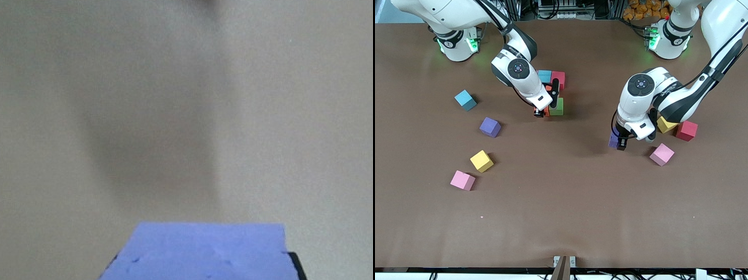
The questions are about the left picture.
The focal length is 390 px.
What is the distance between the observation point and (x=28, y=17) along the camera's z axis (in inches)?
9.92

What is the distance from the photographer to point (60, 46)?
0.830 feet

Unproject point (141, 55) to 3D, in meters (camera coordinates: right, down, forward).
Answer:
(-0.028, -0.054, 0.251)

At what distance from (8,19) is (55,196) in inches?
4.48

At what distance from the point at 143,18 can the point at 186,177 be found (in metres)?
0.104

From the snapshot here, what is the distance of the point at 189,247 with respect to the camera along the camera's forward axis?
144 mm

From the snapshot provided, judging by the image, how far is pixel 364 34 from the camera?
0.243 m

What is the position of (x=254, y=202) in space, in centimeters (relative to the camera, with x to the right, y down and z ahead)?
(4.5, 4.2, 25.8)

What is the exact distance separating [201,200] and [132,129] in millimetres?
64

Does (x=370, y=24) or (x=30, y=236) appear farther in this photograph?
(x=30, y=236)

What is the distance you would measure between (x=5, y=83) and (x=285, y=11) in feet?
0.596

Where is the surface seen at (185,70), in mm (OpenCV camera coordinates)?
(0, -44, 251)

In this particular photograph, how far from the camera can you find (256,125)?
253 millimetres

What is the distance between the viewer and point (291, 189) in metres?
0.256

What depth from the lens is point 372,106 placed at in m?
0.248

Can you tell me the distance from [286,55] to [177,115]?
0.080m

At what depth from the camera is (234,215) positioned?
0.260 metres

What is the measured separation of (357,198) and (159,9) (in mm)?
180

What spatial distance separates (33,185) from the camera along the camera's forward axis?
0.263 meters
